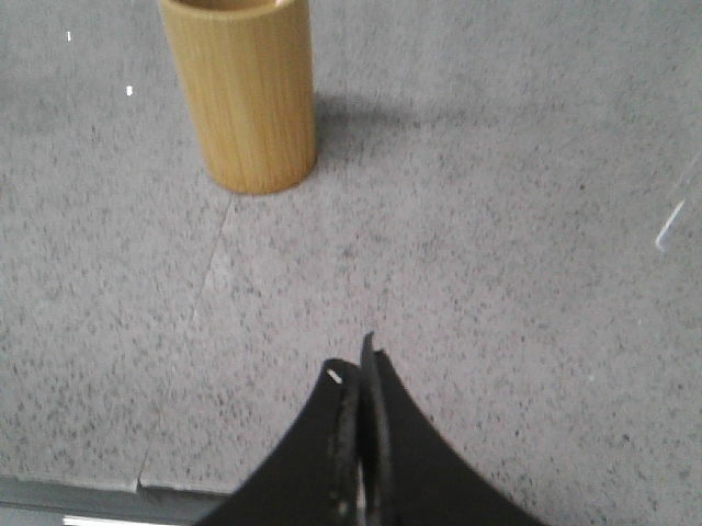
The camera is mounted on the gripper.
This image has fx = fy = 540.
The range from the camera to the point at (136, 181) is 37.6 cm.
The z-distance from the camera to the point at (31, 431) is 27.2 cm.
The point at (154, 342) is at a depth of 30.1 cm.
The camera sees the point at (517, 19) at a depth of 50.0 cm.
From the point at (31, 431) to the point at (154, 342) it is 7.0 cm.
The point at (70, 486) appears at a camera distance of 25.8 cm.
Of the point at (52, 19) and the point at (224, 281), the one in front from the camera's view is the point at (224, 281).
